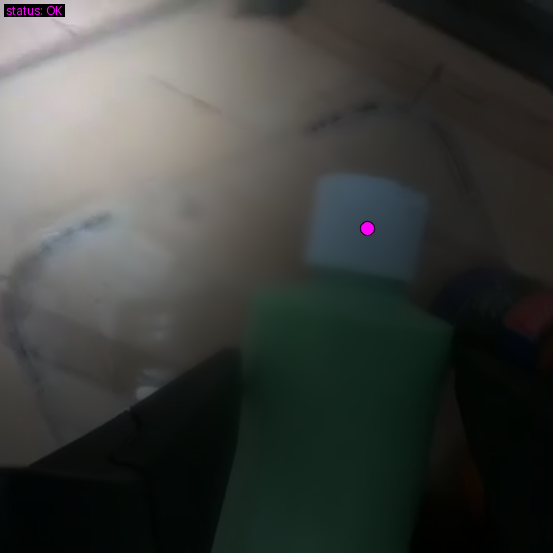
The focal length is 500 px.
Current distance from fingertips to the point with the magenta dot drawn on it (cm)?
3.2 cm.
